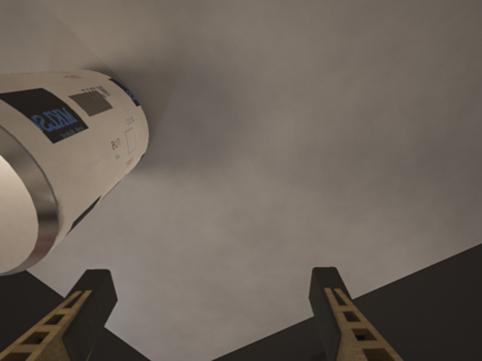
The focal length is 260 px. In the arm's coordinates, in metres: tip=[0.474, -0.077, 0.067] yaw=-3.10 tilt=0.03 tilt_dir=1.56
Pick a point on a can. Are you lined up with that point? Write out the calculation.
Can: at (60, 155)
Spot straight below the gripper: (226, 164)
Gap right in the picture ≈ -0.055 m
Gap up in the picture ≈ 0.041 m
Picture right, in the arm's axes = (cos(yaw), sin(yaw)) = (cos(-3.10), sin(-3.10)) = (-0.999, -0.042)
Picture up, in the arm's axes = (-sin(yaw), cos(yaw)) = (0.042, -0.999)
Move = gap right · picture right + gap up · picture up = -0.055 · (-0.999, -0.042) + 0.041 · (0.042, -0.999) = (0.057, -0.039) m
Target = tip + move = (0.474, -0.077) + (0.057, -0.039) = (0.531, -0.116) m
Distance to move = √(0.057² + (-0.039)²) = 0.069 m
Lined up (within 0.02 m)? 0.069 ≥ 0.02, so no
